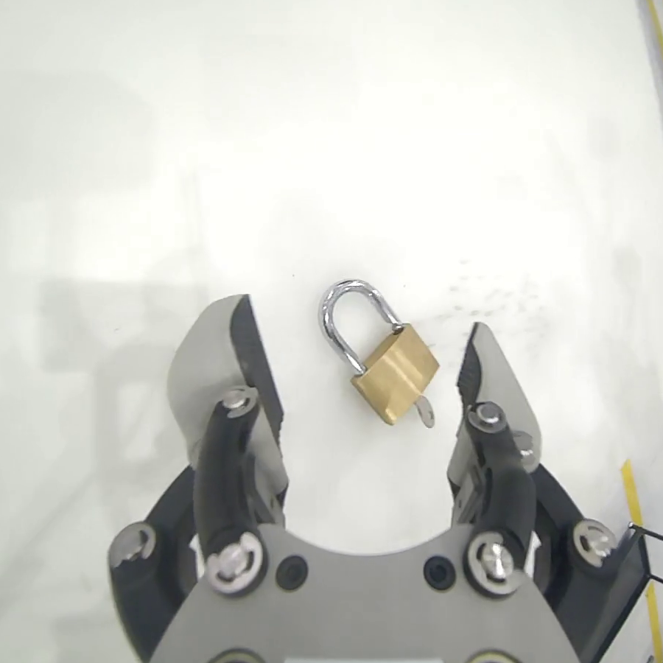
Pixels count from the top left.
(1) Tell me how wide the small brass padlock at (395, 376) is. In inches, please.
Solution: I'd say 1.7 inches.
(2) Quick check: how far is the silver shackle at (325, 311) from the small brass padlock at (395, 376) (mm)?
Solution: Best guess: 49 millimeters.
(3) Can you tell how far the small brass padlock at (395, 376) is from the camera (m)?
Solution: Close to 0.184 meters.
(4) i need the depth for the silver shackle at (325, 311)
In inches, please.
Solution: Roughly 6.9 inches.
